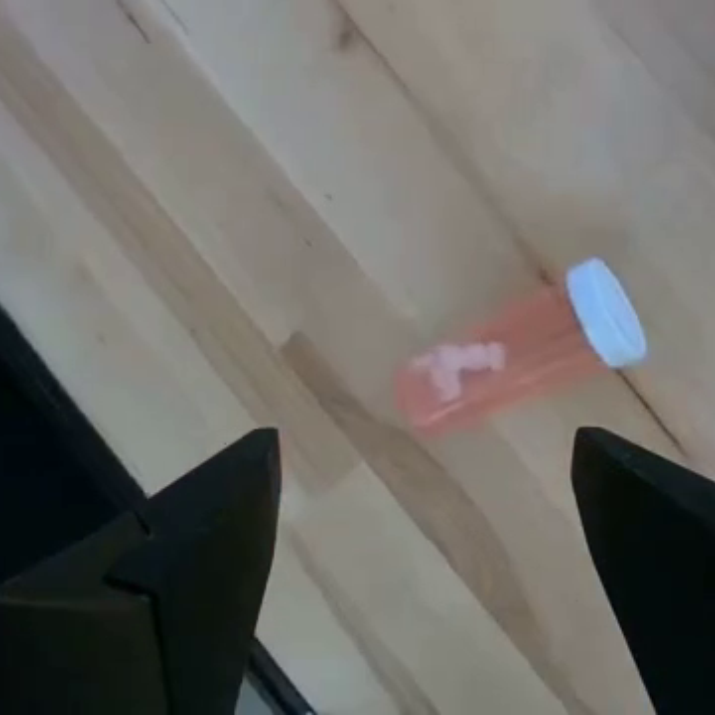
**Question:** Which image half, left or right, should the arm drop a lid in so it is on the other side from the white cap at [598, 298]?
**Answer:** Left.

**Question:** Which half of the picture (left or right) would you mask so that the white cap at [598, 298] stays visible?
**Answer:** Left.

